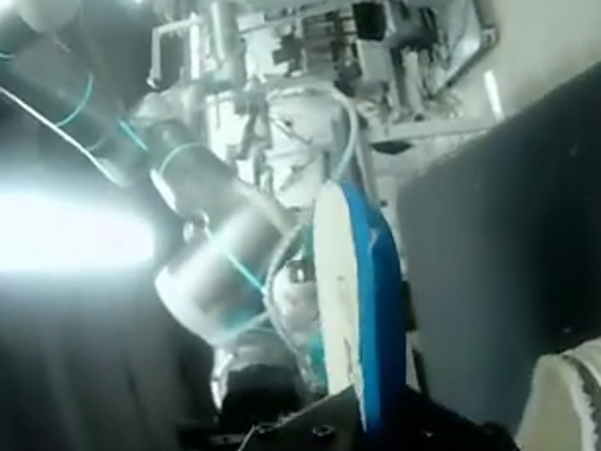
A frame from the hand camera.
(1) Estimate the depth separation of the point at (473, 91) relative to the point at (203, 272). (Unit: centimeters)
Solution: 141.0
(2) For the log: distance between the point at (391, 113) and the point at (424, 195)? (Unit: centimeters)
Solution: 296.3
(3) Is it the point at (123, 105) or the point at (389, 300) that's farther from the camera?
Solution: point at (123, 105)
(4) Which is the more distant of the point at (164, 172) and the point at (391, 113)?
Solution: point at (391, 113)
